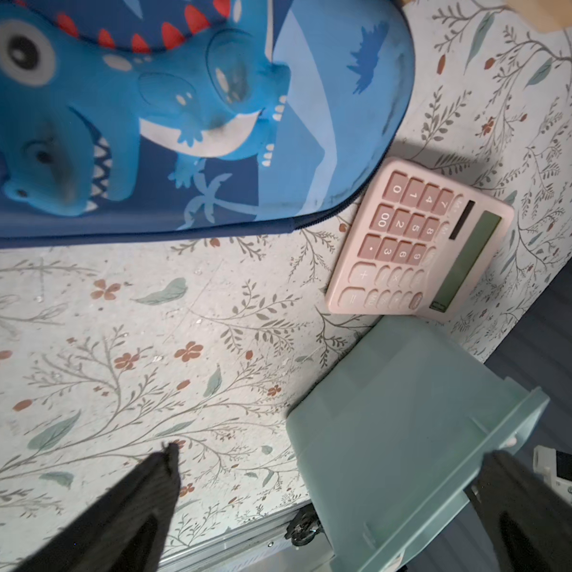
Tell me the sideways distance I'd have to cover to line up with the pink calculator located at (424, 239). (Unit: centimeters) 8.1 to the right
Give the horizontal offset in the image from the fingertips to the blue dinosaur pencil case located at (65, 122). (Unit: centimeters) 7.2 to the left
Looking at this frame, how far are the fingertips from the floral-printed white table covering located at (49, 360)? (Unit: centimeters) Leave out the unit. 15.6
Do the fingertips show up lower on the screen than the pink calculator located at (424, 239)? yes
